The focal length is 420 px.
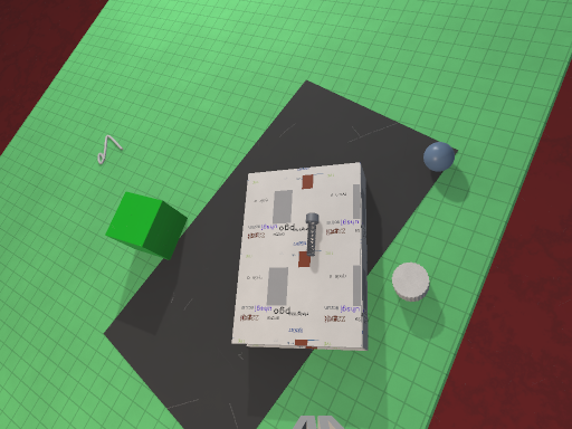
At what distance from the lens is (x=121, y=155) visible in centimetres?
56.8

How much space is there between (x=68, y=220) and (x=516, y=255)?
1169 mm

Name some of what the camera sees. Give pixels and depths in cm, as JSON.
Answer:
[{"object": "cap", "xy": [410, 282], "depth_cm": 37.1}, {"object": "block", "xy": [146, 225], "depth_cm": 44.2}, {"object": "bolt", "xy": [311, 232], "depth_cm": 39.0}, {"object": "book", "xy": [298, 280], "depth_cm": 38.6}, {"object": "ball", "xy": [439, 156], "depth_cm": 39.7}]

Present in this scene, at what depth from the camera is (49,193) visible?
58.4 cm

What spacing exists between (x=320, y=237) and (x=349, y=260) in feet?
0.119

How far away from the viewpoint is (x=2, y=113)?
2.252 metres

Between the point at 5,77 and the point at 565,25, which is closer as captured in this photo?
the point at 565,25

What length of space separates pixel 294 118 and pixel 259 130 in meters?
0.045

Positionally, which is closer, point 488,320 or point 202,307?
point 202,307

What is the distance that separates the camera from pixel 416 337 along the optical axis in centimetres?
37.2

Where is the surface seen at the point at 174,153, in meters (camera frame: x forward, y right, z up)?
(0.539, -0.143, 0.078)

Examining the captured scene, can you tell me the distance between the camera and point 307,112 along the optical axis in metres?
0.497

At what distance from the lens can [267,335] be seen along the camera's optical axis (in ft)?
1.235

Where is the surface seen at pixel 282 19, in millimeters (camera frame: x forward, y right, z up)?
(568, -5, 264)

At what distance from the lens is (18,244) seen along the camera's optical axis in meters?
0.567

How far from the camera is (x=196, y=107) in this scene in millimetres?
557

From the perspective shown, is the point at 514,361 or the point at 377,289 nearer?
the point at 377,289

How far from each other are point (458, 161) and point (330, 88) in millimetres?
175
